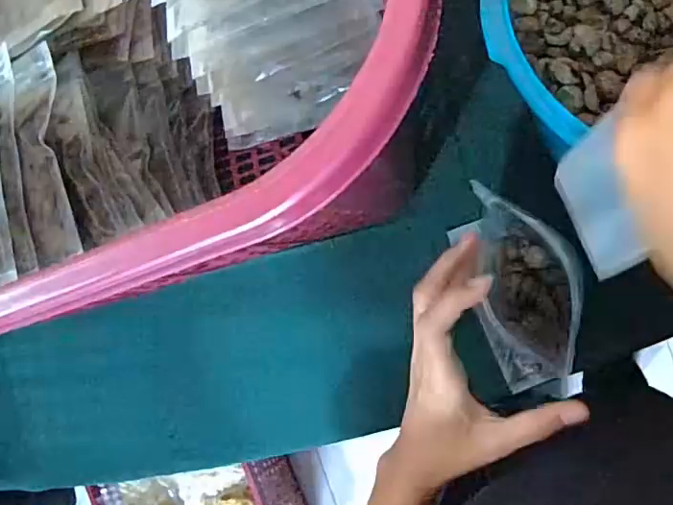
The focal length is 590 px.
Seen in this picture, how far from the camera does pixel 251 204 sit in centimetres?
17.6

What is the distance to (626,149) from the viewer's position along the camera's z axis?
6.05 inches

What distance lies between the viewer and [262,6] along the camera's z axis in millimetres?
335

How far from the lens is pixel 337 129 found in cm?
16.4

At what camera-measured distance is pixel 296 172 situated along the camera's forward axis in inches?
6.66

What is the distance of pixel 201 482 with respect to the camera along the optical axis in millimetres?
1063

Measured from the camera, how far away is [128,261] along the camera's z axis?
0.193m

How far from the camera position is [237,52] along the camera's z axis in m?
0.365

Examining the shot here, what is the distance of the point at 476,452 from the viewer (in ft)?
0.974
